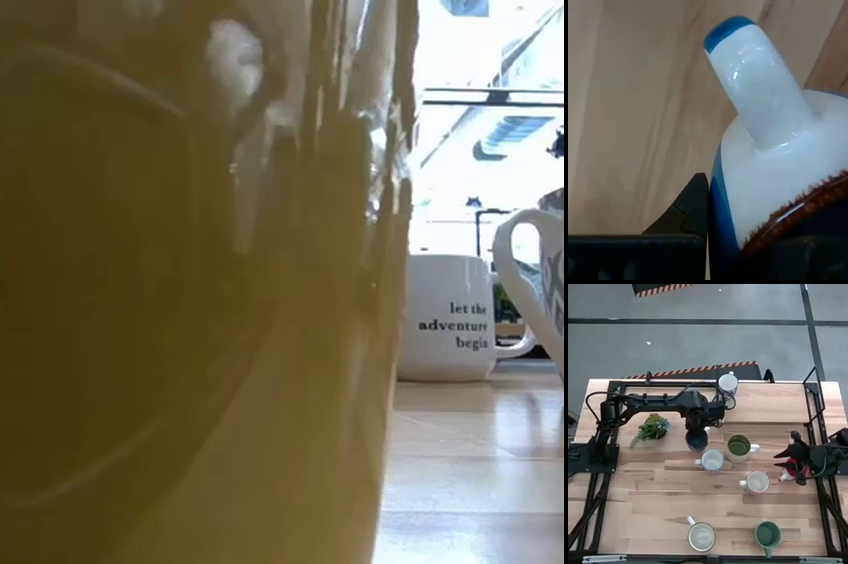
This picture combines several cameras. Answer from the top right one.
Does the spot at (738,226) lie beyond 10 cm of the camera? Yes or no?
No.
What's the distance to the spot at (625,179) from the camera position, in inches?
7.4 in.
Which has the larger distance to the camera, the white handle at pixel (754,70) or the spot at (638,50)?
The spot at (638,50).
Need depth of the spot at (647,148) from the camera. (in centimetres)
18.0 cm.
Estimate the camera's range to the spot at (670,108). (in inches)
6.7 in.
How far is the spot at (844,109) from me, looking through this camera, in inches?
2.6 in.
